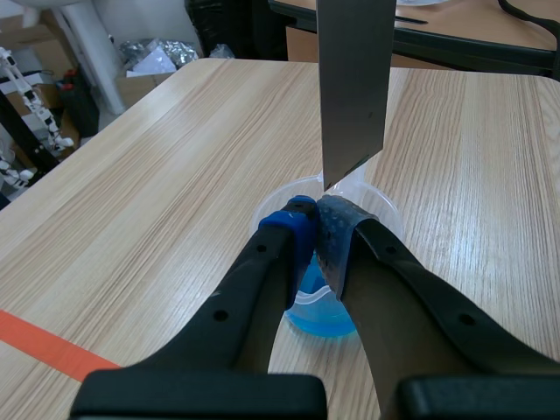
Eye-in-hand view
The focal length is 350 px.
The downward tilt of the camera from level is 44°.
